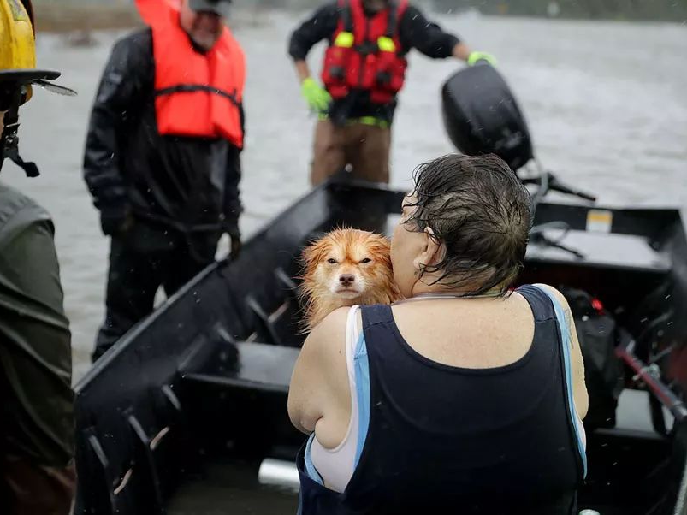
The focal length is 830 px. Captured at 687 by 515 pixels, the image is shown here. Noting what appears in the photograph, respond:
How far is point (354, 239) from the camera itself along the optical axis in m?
2.55

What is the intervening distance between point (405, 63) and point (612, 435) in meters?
4.08

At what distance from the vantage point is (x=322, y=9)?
6745 millimetres

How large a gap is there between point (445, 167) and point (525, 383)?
1.57ft

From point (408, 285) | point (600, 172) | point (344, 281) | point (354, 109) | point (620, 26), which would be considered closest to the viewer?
point (408, 285)

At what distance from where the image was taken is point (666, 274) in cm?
507

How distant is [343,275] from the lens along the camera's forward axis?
2.52 m

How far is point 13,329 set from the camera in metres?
1.48

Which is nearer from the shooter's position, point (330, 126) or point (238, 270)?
point (238, 270)

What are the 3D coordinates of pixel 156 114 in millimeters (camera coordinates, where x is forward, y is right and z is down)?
(4297, -973, -744)

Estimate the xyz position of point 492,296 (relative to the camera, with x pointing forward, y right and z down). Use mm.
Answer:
(1729, 310, 81)

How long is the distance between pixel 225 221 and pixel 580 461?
3222 mm

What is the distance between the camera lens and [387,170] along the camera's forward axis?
23.6 feet

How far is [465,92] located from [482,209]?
3.64 metres

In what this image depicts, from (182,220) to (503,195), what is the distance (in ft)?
9.79

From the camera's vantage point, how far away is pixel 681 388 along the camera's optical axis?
3.96 m

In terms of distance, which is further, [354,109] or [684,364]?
[354,109]

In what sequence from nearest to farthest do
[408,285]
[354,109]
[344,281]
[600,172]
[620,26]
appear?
[408,285]
[344,281]
[354,109]
[600,172]
[620,26]

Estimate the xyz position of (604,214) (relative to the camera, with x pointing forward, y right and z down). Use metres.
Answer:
(5.96, 1.87, -0.31)

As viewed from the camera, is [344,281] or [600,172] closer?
[344,281]

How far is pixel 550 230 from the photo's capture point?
18.8 ft

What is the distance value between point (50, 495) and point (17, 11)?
1.02 metres

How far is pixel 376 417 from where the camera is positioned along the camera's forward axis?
1.62m
